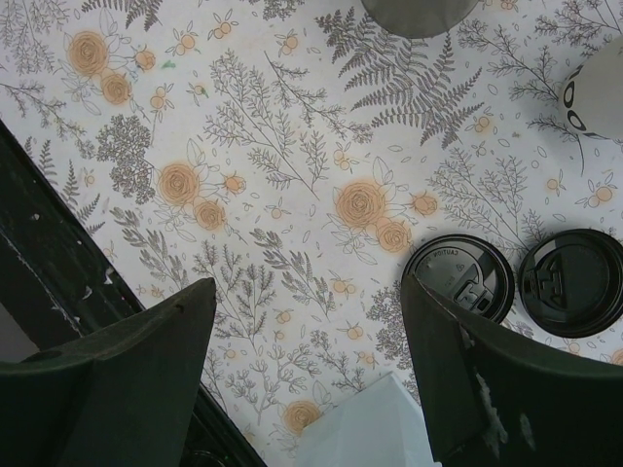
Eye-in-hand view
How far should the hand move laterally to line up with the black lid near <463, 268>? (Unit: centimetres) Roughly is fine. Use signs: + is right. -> +13
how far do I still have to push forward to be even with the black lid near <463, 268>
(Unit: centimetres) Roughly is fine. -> 11
